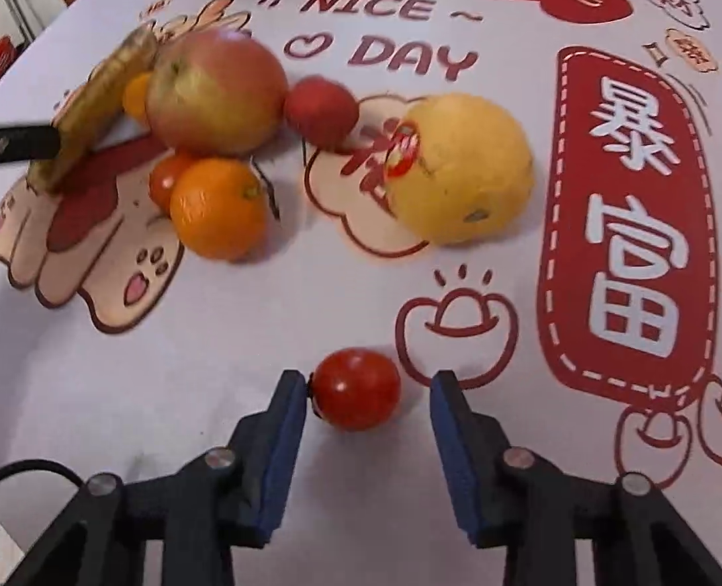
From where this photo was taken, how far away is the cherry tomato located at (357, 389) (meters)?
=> 0.120
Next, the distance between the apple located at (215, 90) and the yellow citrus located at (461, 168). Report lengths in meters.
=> 0.101
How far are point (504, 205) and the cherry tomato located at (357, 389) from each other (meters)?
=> 0.075
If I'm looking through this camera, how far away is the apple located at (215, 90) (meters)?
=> 0.139
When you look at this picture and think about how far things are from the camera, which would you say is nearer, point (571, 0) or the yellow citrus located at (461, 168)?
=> yellow citrus located at (461, 168)
